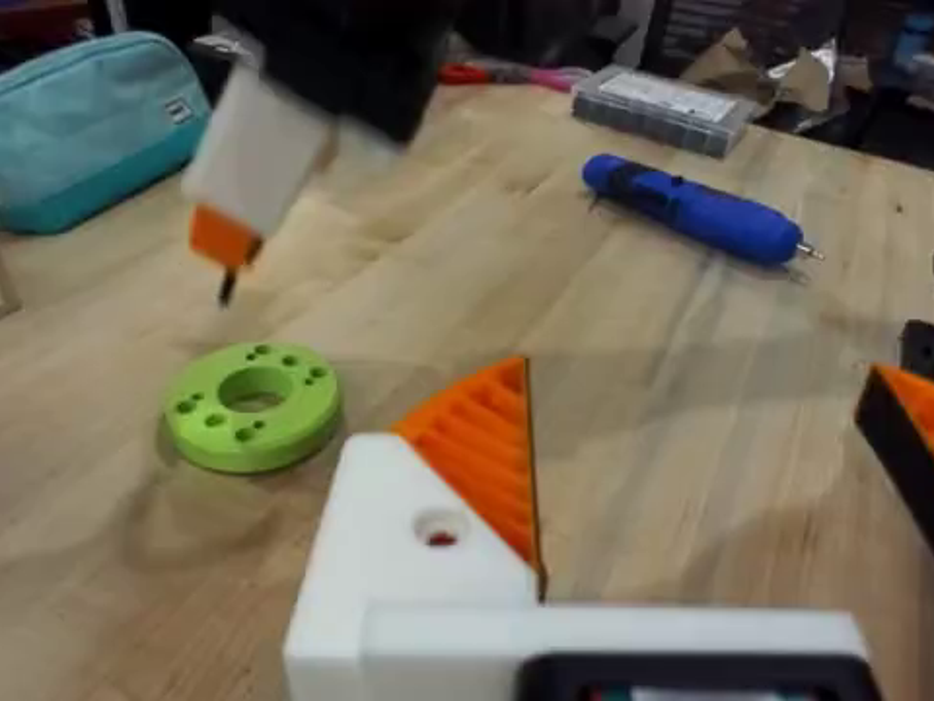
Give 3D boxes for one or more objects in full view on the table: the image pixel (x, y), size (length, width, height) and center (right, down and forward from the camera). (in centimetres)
1. green plastic ring: [246, 407]; [8.4, 8.3, 2.2]; [-11.2, 3.3, 39.2] cm

